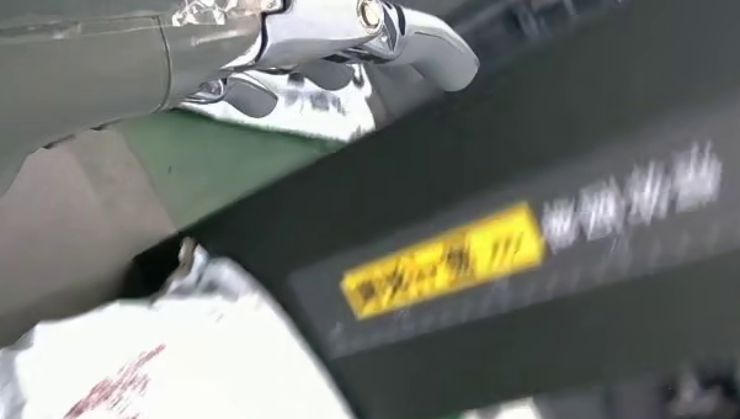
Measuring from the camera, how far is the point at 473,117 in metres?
0.192

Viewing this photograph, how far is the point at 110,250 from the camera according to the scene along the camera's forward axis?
0.255 m

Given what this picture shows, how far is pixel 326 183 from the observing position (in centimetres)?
22.1

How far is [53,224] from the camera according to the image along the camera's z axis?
0.768ft

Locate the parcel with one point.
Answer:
[175, 410]

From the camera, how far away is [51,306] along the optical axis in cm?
21.9

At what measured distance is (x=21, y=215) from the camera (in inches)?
8.78

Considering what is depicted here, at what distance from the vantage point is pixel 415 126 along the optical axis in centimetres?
20.0

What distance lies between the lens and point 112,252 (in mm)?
256
